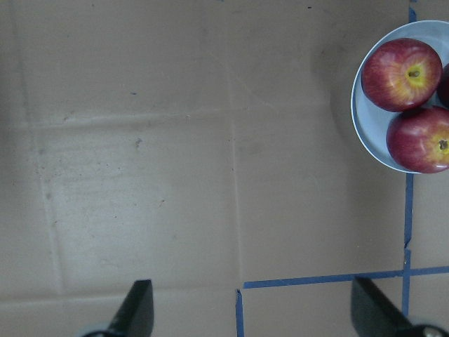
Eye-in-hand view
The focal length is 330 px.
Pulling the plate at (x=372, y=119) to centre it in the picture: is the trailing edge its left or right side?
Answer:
Right.
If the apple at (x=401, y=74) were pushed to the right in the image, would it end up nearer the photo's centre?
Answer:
No.
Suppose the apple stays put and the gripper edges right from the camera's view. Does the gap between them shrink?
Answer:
Yes.
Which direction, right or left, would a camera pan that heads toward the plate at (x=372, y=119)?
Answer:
Right.
